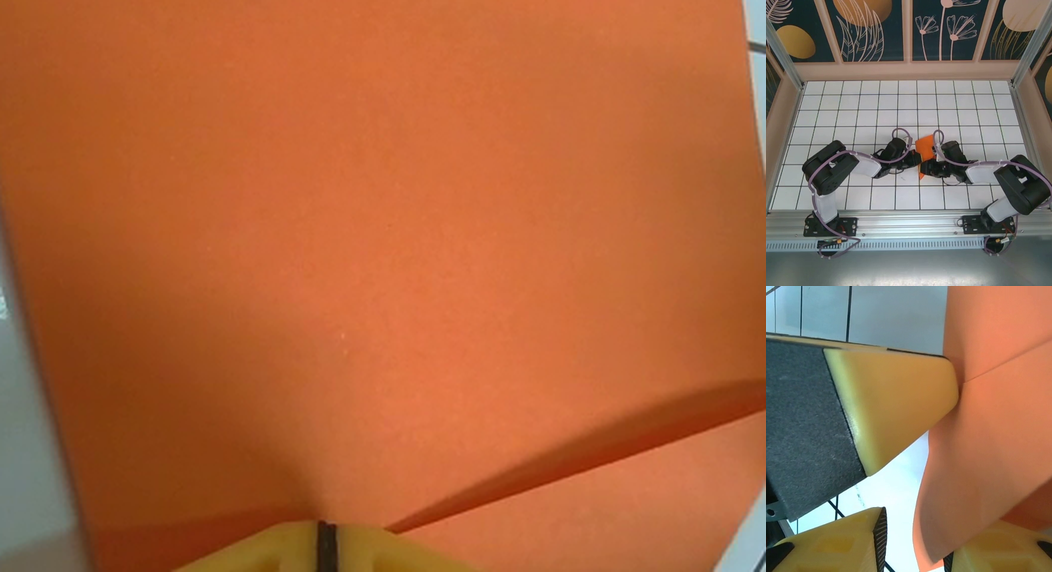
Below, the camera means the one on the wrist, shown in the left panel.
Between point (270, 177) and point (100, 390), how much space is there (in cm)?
3.5

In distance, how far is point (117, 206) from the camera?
0.090m

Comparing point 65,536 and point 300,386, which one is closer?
point 65,536

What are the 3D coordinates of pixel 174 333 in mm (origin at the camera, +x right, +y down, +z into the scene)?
(-26, 6, 96)

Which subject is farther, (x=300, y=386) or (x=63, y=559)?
(x=300, y=386)

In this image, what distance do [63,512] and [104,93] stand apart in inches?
1.89

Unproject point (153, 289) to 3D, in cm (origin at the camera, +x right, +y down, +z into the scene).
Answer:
(-2.8, 0.0, 9.4)

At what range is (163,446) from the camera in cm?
9.5

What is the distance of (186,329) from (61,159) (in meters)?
0.025

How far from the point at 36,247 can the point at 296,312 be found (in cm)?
3.6

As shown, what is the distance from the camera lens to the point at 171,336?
0.096 metres

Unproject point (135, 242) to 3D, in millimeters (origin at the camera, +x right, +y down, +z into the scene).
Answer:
(-29, -5, 92)

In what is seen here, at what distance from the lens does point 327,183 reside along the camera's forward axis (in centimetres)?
11.0

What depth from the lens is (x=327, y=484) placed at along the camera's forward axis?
10.9 centimetres

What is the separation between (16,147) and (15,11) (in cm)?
1.5

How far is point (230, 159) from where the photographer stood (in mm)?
100

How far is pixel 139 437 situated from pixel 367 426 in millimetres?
34

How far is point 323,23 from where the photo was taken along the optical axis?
110 millimetres

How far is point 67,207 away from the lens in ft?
0.283

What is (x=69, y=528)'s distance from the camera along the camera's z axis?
87mm
